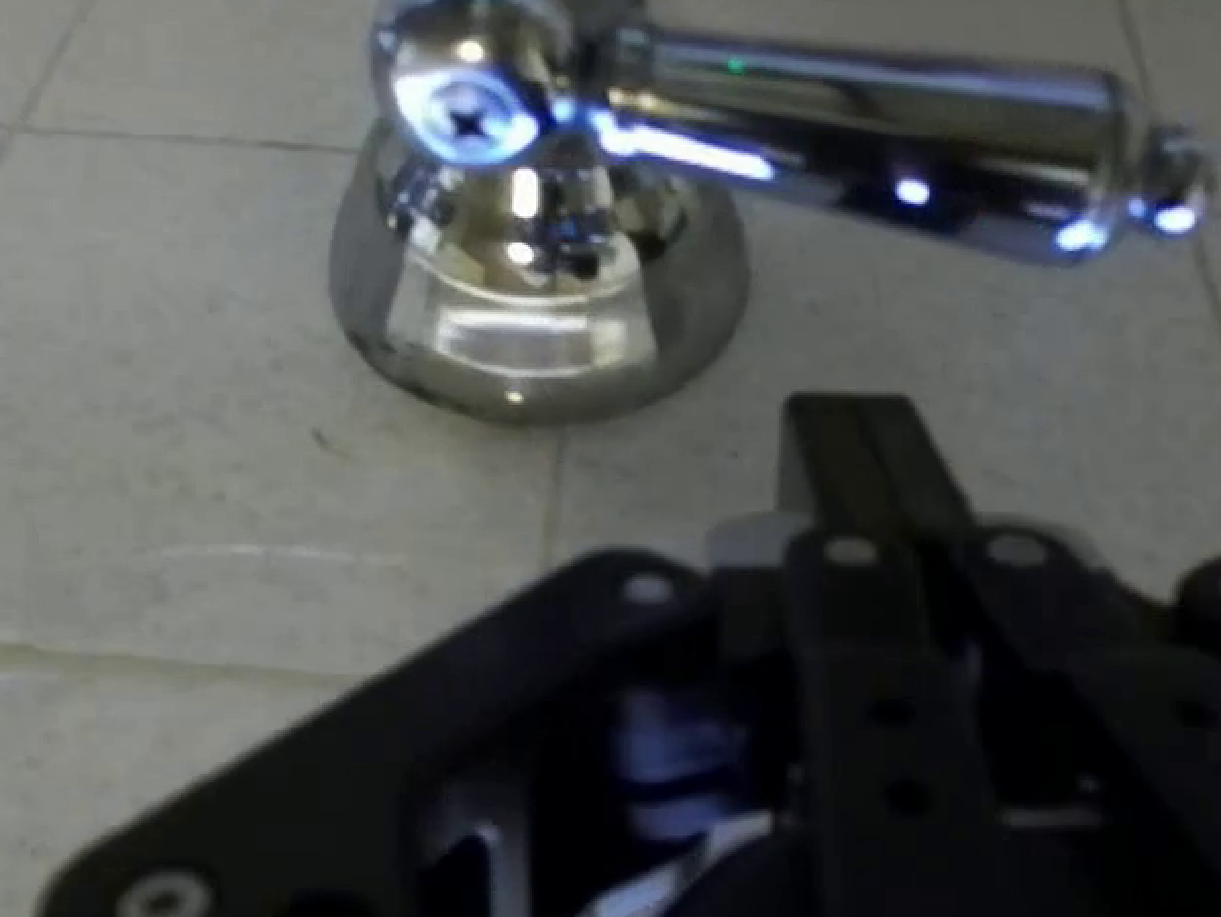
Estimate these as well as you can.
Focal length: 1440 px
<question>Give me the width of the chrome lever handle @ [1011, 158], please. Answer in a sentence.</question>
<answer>The estimated width of the chrome lever handle @ [1011, 158] is 1.6 cm.</answer>
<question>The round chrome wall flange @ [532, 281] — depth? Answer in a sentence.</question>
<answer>The round chrome wall flange @ [532, 281] lies at roughly 22.5 cm from the camera.</answer>
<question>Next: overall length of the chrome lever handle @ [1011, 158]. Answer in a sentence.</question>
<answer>The physical length of the chrome lever handle @ [1011, 158] comes to roughly 6.2 cm.</answer>
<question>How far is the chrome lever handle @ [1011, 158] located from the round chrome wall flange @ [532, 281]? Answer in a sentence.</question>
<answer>The real-world distance between the chrome lever handle @ [1011, 158] and the round chrome wall flange @ [532, 281] is approximately 10.2 cm.</answer>
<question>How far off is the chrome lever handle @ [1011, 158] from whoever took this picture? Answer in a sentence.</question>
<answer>From the viewpoint of this photo, the chrome lever handle @ [1011, 158] is 13.6 cm away.</answer>
